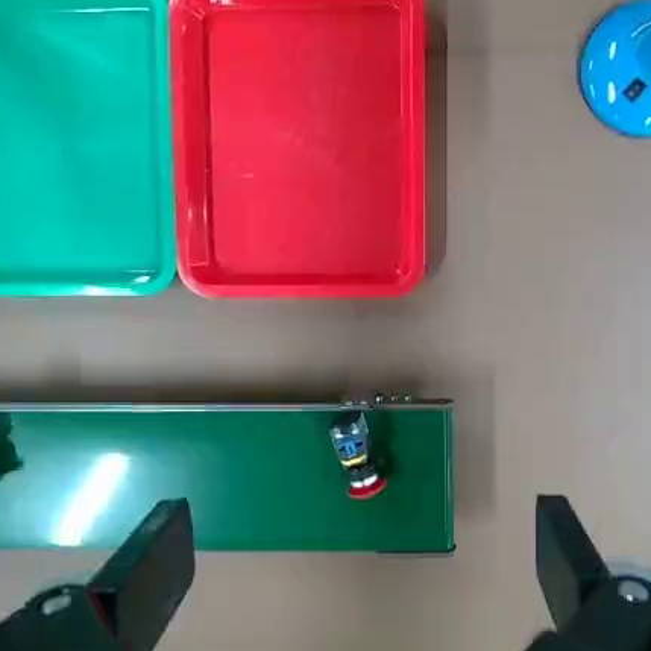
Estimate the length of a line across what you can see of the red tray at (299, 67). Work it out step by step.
Real span: about 25.8 cm
Opposite edges: (174, 134), (423, 132)
Span in the image = sqrt((423 - 174)^2 + (134 - 132)^2) = 249 px
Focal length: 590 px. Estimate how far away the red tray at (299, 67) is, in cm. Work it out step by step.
Depth = focal length * real span / span in the image = 590 * 25.8 / 249 = 61.1 cm
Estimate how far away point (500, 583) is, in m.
0.67
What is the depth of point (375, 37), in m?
0.62
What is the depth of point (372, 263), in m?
0.64
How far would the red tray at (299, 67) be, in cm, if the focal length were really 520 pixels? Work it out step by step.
Depth = focal length * real span / span in the image = 520 * 25.8 / 249 = 53.9 cm
